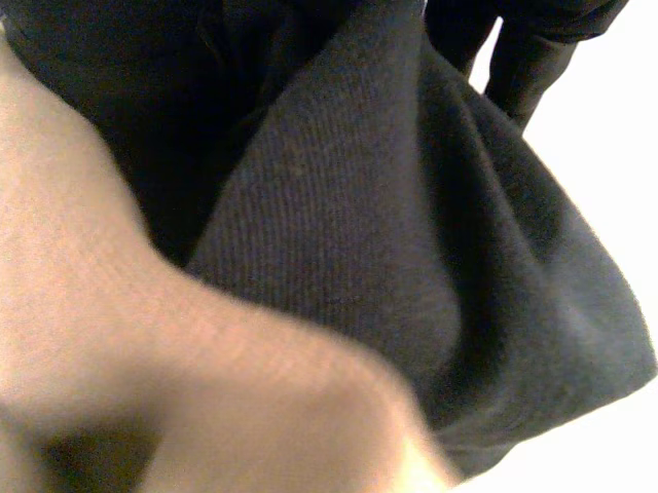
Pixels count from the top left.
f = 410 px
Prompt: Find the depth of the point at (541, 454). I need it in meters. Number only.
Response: 0.438

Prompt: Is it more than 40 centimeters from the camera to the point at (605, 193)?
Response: yep

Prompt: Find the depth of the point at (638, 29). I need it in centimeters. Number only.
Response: 55.4

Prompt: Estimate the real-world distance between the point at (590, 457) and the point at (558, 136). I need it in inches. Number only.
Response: 15.1

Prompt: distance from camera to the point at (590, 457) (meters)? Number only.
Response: 0.432

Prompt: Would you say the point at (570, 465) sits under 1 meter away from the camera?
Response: yep

